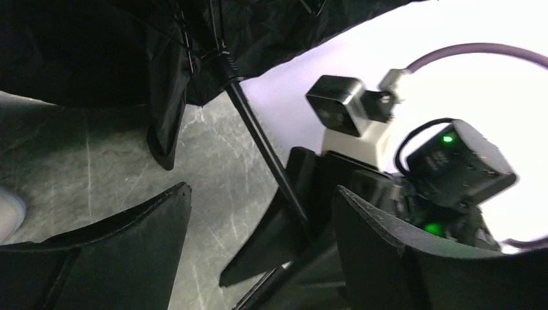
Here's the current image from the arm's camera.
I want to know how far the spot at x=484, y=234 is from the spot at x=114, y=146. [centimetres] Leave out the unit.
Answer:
49.6
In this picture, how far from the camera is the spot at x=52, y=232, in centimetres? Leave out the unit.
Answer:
32.9
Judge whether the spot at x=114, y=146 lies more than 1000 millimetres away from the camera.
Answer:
no
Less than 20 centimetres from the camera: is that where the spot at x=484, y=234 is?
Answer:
no
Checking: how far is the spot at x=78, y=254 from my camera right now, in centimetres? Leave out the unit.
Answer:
6.2
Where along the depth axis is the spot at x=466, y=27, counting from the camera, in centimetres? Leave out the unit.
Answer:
47.9
